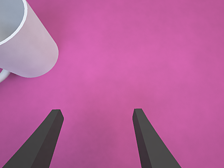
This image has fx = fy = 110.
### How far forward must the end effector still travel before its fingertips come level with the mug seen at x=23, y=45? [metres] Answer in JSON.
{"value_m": 0.059}

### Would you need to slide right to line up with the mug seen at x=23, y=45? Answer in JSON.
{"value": false}

